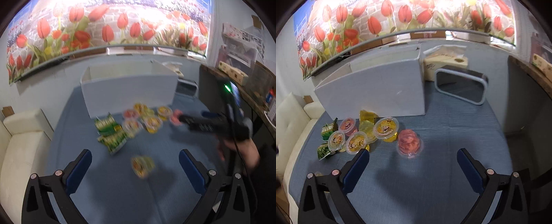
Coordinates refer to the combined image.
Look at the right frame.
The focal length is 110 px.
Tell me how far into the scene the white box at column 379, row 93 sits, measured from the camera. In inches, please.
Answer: It's 7.5 inches away.
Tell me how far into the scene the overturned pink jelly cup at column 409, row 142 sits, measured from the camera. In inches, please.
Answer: It's 6.2 inches away.
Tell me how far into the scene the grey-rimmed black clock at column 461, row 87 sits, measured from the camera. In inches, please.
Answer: It's 8.8 inches away.
